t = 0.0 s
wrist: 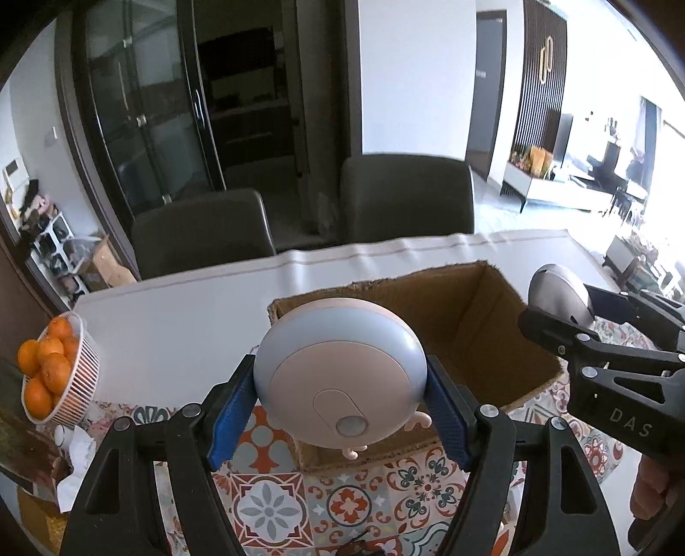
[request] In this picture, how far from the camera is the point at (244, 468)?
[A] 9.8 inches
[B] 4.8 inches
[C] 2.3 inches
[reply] [A] 9.8 inches
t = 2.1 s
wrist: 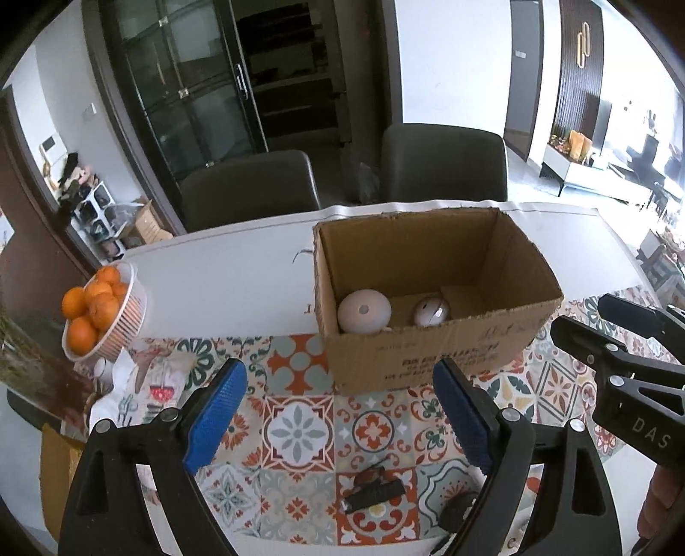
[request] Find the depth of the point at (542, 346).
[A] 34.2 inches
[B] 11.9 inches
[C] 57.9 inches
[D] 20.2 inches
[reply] [B] 11.9 inches
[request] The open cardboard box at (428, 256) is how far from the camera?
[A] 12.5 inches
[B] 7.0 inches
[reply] [A] 12.5 inches
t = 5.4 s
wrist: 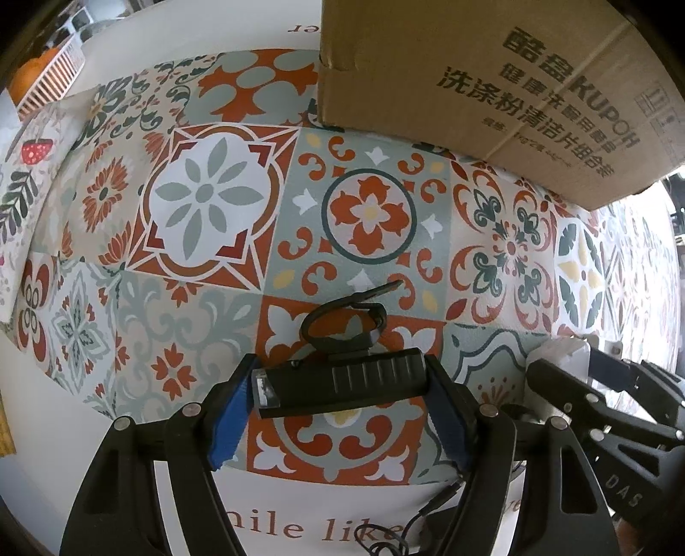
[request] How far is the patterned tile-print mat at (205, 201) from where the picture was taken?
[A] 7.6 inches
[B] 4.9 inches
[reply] [B] 4.9 inches
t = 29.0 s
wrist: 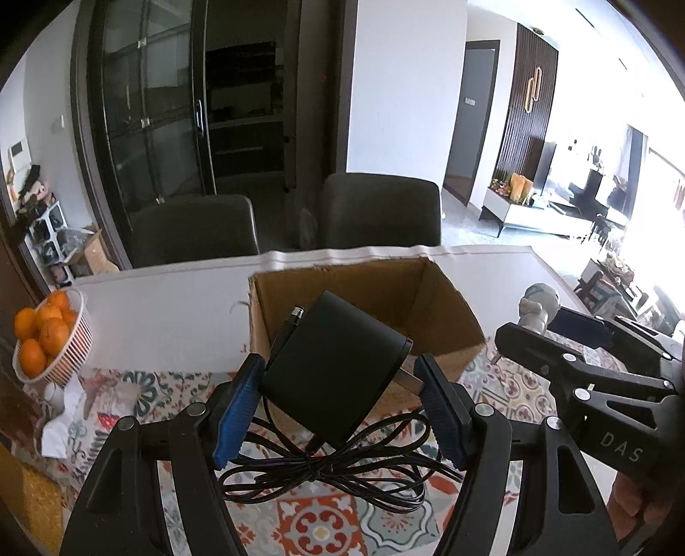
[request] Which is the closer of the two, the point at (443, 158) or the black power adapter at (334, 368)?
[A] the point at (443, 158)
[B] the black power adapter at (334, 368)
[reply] [B] the black power adapter at (334, 368)
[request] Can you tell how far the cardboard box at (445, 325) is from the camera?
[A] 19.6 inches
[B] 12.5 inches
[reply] [B] 12.5 inches
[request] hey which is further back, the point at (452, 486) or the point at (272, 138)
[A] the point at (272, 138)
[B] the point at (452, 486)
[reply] [A] the point at (272, 138)
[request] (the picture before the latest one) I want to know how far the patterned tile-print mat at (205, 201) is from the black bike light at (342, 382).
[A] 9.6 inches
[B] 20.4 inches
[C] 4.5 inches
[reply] [C] 4.5 inches
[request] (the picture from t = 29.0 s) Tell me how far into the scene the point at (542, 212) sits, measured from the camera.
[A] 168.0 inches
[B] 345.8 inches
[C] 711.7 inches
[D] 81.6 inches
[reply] [D] 81.6 inches
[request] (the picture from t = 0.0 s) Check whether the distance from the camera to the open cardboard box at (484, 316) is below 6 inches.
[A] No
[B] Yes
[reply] [A] No
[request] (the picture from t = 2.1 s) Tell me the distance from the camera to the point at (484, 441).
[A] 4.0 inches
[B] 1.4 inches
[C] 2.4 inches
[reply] [C] 2.4 inches
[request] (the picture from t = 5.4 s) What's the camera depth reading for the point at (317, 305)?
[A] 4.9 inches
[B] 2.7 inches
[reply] [A] 4.9 inches
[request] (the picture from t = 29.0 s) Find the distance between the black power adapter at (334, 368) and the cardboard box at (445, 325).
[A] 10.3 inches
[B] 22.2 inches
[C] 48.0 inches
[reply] [A] 10.3 inches
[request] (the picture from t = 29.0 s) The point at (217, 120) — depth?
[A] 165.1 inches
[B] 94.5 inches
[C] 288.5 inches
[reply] [B] 94.5 inches
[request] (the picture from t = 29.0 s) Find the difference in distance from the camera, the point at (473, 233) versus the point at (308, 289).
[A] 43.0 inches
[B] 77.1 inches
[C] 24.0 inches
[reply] [B] 77.1 inches
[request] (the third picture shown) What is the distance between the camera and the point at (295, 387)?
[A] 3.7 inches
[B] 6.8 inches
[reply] [A] 3.7 inches
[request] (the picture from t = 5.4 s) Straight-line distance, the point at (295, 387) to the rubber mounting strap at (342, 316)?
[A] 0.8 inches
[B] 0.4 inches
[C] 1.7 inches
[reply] [C] 1.7 inches
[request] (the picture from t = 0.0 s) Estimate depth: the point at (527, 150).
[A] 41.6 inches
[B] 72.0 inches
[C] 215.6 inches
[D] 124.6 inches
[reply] [B] 72.0 inches
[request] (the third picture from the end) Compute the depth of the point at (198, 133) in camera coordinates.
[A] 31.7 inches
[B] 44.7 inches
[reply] [B] 44.7 inches
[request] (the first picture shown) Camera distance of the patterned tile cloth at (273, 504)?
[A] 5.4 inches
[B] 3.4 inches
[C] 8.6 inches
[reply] [C] 8.6 inches
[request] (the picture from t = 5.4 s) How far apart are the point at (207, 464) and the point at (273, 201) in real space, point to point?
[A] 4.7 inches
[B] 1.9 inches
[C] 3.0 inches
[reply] [A] 4.7 inches
